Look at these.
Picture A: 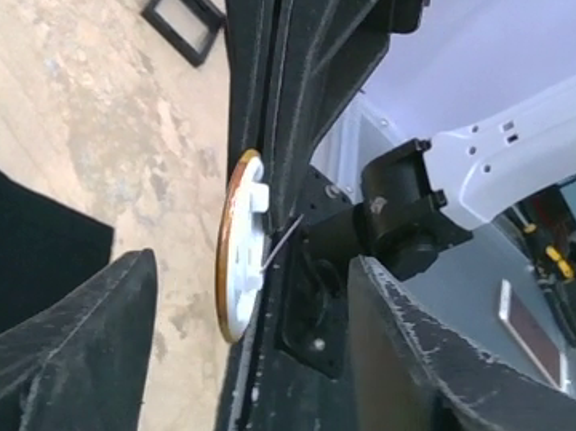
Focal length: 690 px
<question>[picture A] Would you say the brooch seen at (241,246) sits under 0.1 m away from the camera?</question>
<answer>No</answer>
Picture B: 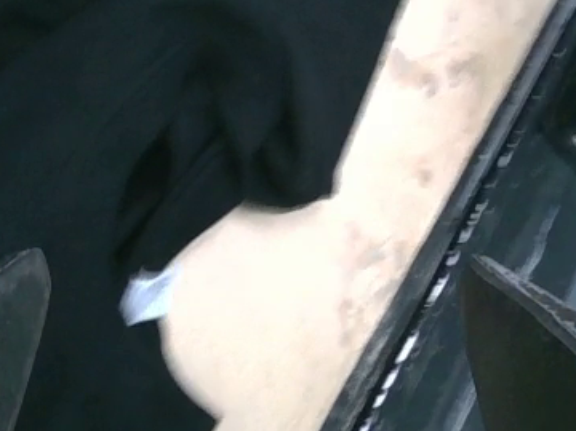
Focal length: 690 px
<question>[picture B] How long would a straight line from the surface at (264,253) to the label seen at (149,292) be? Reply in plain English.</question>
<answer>It's about 0.084 m.</answer>
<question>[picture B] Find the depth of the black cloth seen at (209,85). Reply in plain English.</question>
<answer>0.312 m.</answer>
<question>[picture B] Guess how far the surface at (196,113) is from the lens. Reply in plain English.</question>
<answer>Around 0.314 m.</answer>
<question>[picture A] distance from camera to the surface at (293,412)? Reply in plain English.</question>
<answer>Approximately 0.520 m.</answer>
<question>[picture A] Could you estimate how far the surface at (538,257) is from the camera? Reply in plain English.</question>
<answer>The depth is 1.039 m.</answer>
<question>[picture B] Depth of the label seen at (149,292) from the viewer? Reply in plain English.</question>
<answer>It's about 0.323 m away.</answer>
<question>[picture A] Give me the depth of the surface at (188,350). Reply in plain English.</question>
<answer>Roughly 0.473 m from the viewpoint.</answer>
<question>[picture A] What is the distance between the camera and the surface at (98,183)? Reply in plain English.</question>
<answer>Roughly 0.471 m from the viewpoint.</answer>
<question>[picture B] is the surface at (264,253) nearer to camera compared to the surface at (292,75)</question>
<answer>No</answer>
